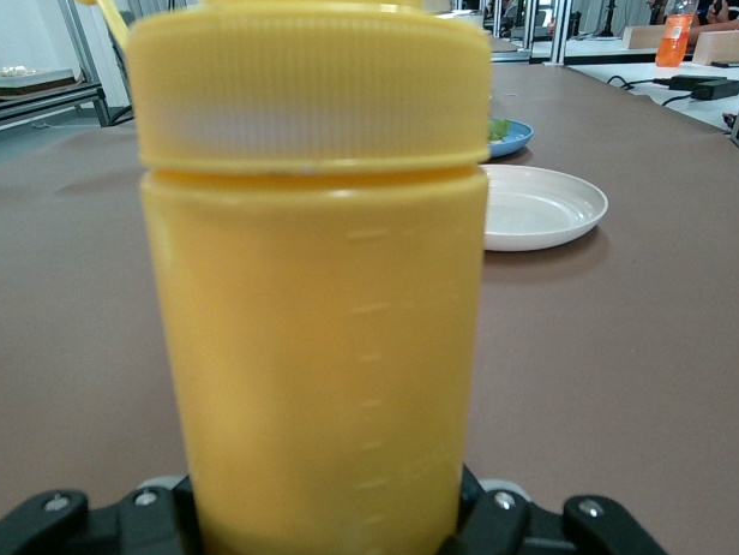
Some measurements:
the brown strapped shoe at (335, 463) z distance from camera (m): brown strapped shoe not visible
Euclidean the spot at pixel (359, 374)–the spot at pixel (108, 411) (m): 0.243
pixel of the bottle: (313, 316)
